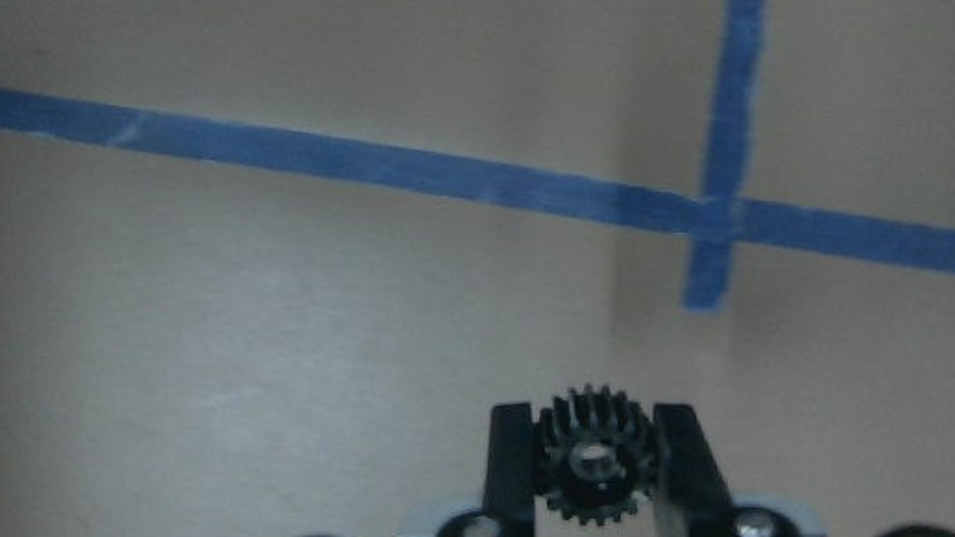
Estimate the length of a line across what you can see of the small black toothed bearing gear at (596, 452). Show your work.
Physical span ≈ 2.1 cm
Endpoints: (596, 392), (596, 521)
Apparent span = 521 - 392 = 129 px
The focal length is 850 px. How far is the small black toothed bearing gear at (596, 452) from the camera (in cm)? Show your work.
Distance = focal length · physical span / apparent span = 850 · 2.1 / 129 = 13.8 cm
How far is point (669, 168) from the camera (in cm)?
19.6
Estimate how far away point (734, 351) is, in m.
0.20
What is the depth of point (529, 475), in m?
0.13
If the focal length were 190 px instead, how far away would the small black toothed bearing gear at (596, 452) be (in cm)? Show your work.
Distance = focal length · physical span / apparent span = 190 · 2.1 / 129 = 3.1 cm
